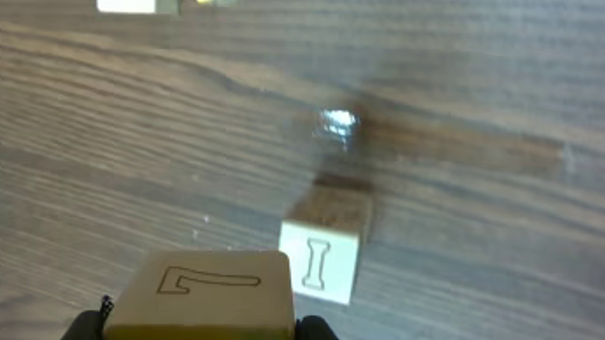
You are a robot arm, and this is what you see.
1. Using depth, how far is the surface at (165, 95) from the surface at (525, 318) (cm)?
20.1 cm
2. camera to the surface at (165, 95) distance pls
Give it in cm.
28.8 cm
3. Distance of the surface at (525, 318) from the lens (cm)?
27.7 cm
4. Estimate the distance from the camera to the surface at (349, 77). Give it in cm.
26.8 cm
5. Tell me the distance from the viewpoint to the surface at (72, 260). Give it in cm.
32.2 cm
